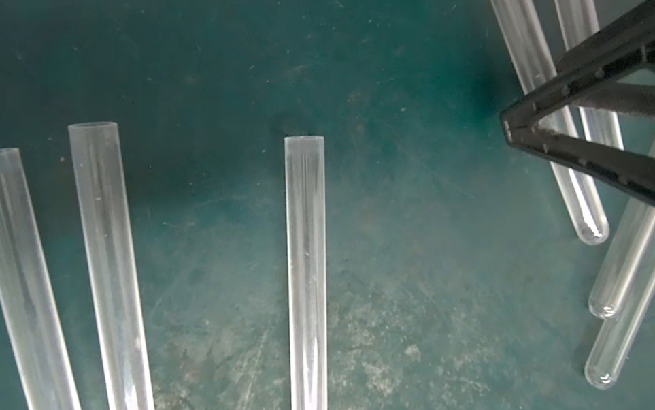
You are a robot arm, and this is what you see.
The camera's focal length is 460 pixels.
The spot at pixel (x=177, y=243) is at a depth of 16.8 centimeters.
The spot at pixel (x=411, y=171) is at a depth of 19.1 centimeters.
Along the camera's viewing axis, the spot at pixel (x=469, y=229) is 20.0 centimeters out.
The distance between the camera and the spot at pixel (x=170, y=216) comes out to 16.7 centimeters.
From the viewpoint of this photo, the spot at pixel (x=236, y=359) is 17.6 centimeters away.
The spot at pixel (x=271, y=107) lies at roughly 17.4 centimeters from the camera.
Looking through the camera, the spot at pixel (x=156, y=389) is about 17.0 centimeters away.
